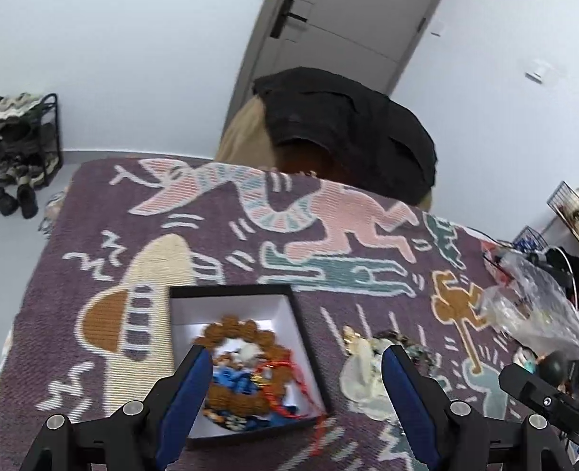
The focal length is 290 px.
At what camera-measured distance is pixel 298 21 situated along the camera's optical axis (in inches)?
47.38

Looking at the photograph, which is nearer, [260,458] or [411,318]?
[260,458]

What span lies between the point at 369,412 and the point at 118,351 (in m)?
0.235

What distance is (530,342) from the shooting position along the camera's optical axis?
1.087 feet

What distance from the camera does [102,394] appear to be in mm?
169

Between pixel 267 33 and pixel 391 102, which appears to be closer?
pixel 391 102

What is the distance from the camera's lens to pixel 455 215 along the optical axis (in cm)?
111.3

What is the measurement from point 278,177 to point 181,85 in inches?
50.68

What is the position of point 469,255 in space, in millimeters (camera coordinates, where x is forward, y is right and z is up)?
(529, 378, -33)

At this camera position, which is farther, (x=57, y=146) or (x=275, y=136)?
(x=57, y=146)

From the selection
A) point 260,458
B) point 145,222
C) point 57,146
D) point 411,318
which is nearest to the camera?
point 260,458

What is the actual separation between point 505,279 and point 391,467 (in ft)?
1.740

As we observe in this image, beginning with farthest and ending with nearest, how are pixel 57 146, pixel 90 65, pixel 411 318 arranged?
pixel 57 146 > pixel 90 65 > pixel 411 318

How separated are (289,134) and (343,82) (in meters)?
0.221

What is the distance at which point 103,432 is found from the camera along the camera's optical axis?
58 mm

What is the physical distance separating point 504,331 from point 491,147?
91.7 centimetres

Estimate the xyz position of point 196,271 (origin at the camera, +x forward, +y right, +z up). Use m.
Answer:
(0.291, -0.097, -0.036)

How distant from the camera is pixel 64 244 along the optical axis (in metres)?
0.248

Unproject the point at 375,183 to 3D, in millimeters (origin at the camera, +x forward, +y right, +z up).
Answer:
(631, 191, 120)

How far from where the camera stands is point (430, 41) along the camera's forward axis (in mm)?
1241

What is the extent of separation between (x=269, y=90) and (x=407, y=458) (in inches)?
25.14

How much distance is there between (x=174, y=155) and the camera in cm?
161.5

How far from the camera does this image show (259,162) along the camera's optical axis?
572 millimetres
